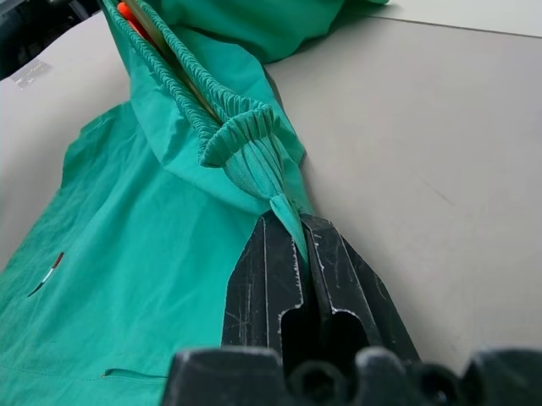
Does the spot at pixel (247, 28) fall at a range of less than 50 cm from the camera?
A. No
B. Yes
B
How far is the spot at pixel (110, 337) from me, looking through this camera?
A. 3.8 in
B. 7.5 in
B
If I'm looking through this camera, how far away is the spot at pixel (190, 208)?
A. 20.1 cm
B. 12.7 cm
A
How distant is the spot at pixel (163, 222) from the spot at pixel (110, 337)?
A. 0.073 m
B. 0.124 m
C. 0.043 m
A
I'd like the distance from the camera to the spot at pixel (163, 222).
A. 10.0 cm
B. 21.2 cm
B
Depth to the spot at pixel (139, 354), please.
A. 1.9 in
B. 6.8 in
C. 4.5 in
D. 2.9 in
B
